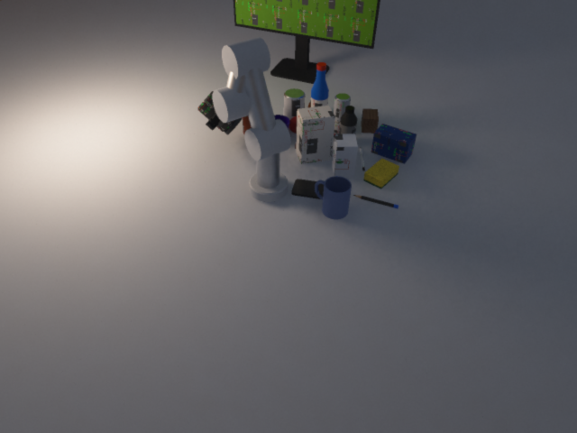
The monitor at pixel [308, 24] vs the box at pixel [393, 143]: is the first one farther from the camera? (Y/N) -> Y
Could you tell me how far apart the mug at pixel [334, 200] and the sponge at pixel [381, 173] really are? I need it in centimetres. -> 24 centimeters
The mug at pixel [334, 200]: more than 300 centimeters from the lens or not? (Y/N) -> N
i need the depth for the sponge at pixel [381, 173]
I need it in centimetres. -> 145 centimeters
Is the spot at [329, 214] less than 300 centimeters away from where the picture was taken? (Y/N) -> Y
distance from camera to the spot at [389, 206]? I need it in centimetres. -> 138 centimeters
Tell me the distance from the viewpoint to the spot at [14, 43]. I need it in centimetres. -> 220 centimeters
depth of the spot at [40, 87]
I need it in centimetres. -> 189 centimeters
